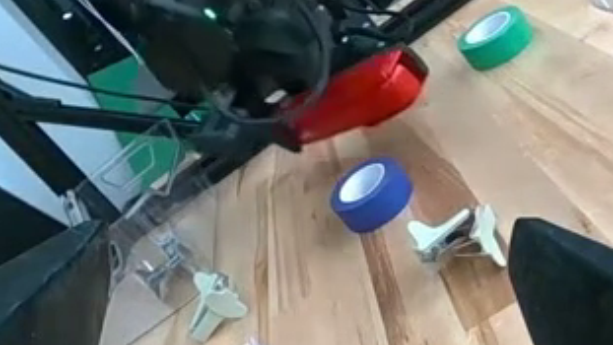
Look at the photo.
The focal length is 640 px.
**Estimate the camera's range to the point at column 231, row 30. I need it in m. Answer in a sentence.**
Its depth is about 0.491 metres.

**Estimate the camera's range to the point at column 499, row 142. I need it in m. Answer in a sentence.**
Its depth is about 0.475 metres.

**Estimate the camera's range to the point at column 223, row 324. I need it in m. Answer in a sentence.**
Its depth is about 0.524 metres.

